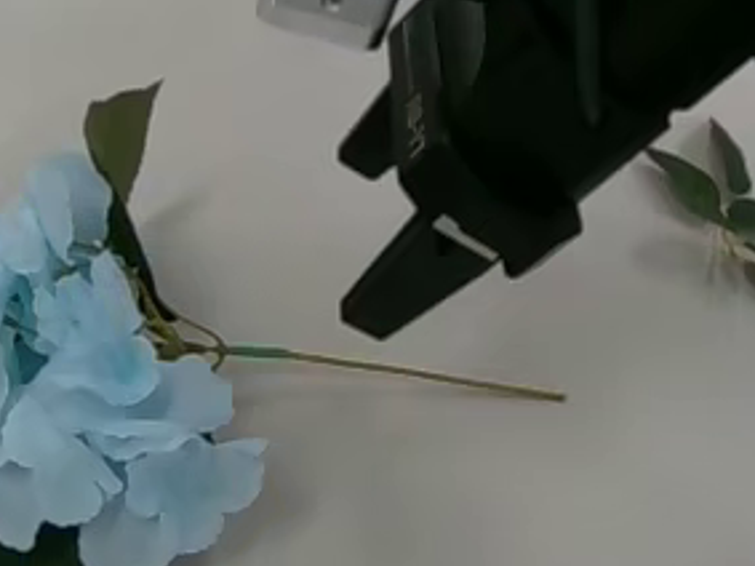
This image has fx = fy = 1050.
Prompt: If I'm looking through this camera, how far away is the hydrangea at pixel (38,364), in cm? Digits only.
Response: 38.9

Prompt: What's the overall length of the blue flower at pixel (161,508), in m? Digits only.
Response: 0.074

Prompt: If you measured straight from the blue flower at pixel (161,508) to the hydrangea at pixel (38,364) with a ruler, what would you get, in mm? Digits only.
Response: 71

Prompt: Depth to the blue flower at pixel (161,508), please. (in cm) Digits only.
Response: 37.5

